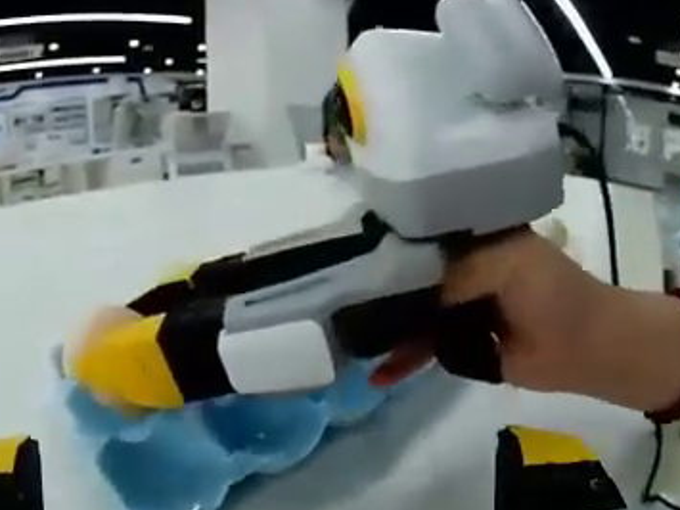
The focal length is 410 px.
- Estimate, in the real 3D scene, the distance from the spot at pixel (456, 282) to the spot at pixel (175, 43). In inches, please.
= 264.8
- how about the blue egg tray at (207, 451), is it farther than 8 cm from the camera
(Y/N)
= Y
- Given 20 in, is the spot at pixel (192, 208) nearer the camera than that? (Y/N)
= N
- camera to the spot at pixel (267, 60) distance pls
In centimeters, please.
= 325.8
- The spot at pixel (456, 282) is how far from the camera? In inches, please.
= 4.9
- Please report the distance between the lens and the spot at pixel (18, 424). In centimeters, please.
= 16.3
